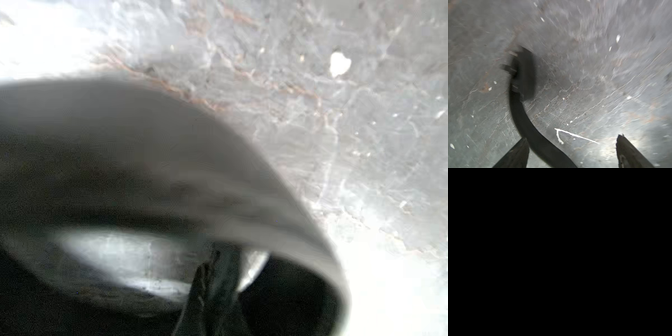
Distance from the jaw tips to the strap at (521, 110) along the approach axis?
81 mm.

How far sideways must you move the gripper to be aligned with the strap at (521, 110)?
79 mm to the left.

